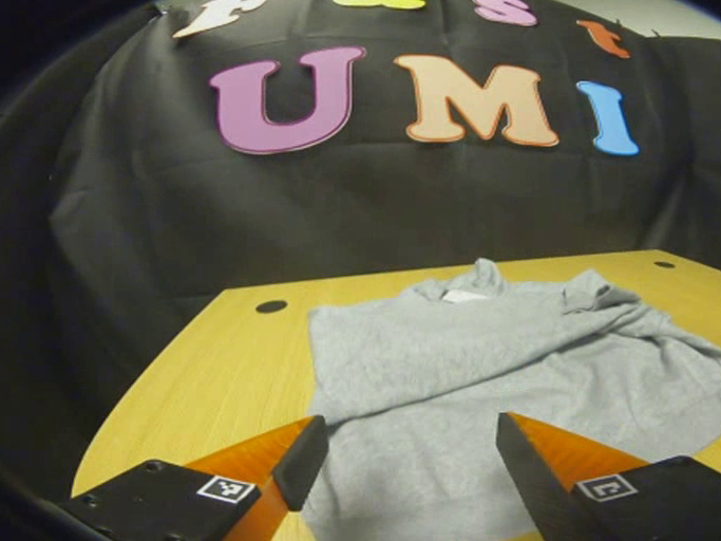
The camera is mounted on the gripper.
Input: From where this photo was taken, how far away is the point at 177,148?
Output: 55.4 centimeters.
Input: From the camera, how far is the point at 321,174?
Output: 61.8 centimeters.
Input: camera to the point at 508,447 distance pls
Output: 11.3 centimeters.
